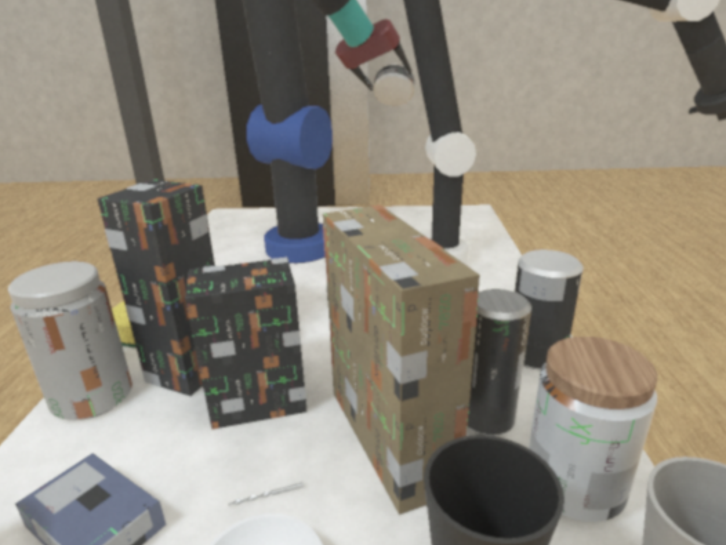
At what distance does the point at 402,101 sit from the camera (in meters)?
1.11

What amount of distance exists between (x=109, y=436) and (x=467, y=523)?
349 mm

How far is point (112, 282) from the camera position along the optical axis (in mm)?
2288

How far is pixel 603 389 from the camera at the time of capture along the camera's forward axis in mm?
349

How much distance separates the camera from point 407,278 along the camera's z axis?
0.34 meters

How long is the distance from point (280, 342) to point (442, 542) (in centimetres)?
24.0

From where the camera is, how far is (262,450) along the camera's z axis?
47.6 centimetres

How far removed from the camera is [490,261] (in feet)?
2.79

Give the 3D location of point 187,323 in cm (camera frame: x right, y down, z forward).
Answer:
(-18.0, 5.3, 52.5)

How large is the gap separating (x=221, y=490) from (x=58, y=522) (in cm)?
12.0

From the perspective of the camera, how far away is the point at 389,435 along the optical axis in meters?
0.39

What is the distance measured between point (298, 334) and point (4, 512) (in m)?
0.28

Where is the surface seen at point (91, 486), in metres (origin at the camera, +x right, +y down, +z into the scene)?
(-0.216, 0.171, 0.406)

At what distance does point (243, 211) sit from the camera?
1.11 m

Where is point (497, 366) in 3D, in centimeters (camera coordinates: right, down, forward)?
(11.7, 8.2, 44.8)

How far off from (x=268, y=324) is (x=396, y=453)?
165 mm

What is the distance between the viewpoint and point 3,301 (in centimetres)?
214.4
